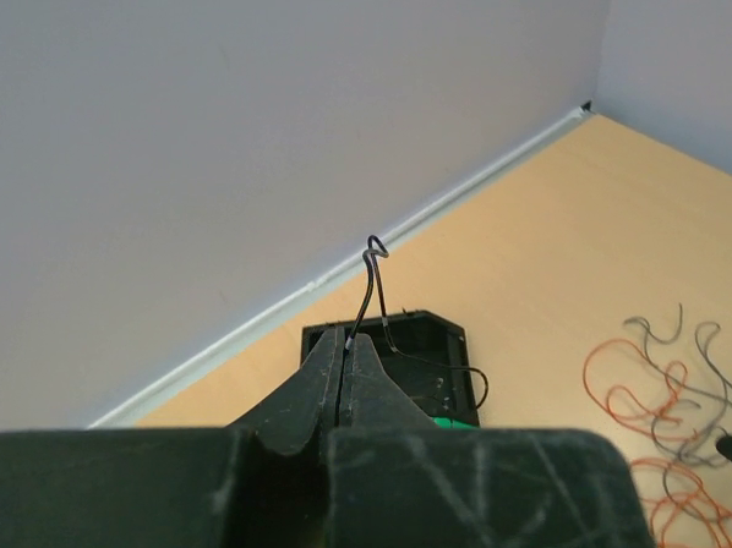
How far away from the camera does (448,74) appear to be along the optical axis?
1.944 ft

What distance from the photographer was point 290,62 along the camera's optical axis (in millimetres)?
473

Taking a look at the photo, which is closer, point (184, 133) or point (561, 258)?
point (184, 133)

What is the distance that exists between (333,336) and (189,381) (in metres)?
0.549

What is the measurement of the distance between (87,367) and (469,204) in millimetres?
543

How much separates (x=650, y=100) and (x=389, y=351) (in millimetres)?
549

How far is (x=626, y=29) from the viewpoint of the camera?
688 millimetres

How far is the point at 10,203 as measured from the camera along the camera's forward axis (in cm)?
40.5

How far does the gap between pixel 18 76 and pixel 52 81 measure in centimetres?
2.1

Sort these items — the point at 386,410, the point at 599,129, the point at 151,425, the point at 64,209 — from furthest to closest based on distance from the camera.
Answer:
1. the point at 599,129
2. the point at 151,425
3. the point at 64,209
4. the point at 386,410

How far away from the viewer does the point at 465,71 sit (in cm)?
60.7

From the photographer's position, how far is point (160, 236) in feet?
1.658

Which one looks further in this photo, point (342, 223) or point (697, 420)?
point (342, 223)

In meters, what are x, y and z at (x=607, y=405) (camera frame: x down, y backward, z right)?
(0.136, -0.488, 0.250)

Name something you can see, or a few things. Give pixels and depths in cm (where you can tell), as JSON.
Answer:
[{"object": "thin black cable", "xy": [370, 284]}, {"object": "black bin", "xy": [427, 345], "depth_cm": 55.7}]

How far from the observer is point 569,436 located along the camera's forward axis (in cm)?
3.3

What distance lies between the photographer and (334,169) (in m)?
0.583

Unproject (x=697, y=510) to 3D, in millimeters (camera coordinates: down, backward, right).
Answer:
(213, -419, 298)
